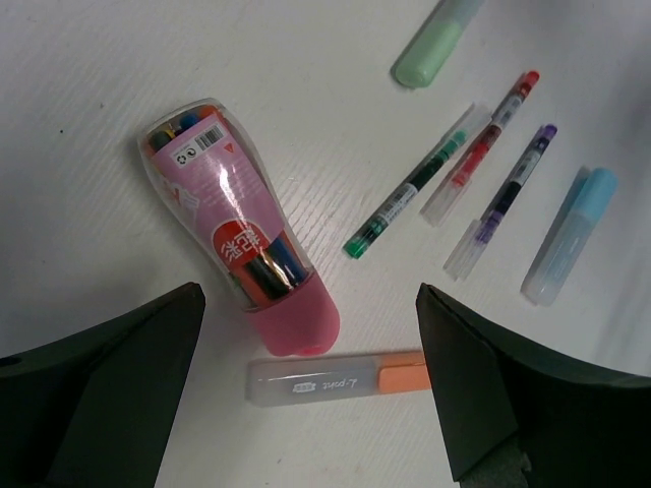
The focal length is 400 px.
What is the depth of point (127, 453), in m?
0.096
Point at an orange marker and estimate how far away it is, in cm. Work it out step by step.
Location: (336, 376)
Opposite edges: (335, 355), (338, 399)
Span in pixels = √((338 − 335)² + (399 − 355)²) = 44 px
True span ≈ 2.5 cm
Depth = focal length × true span ÷ span in pixels = 400 × 2.5 ÷ 44 = 22.7 cm
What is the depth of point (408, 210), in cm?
25.7
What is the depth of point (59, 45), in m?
0.183
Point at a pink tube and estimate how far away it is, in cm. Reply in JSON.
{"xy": [245, 244], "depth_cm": 17.8}
